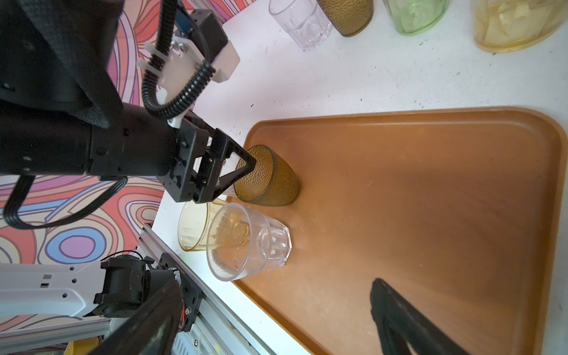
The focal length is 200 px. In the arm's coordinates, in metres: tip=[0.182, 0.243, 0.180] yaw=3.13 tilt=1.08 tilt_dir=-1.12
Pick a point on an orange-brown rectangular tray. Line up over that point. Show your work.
Orange-brown rectangular tray: pixel (427, 205)
Going straight down, the gripper lands at: (369, 281)
Offset right in the picture ≈ 0.067 m
Offset up in the picture ≈ 0.064 m
Picture right, in the arm's axes = (cos(yaw), sin(yaw)) = (cos(3.13), sin(3.13)) = (-1.000, 0.012)
Picture up, in the arm's axes = (-sin(yaw), cos(yaw)) = (-0.012, -1.000)
Move = offset right · picture right + offset up · picture up = 0.067 · (-1.000, 0.012) + 0.064 · (-0.012, -1.000) = (-0.068, -0.063) m
Goal = tip + move = (0.182, 0.243) + (-0.068, -0.063) = (0.114, 0.180) m
Length of the move = √((-0.068)² + (-0.063)²) = 0.093 m
Lined up already (within 0.02 m)? 0.093 ≥ 0.02, so no
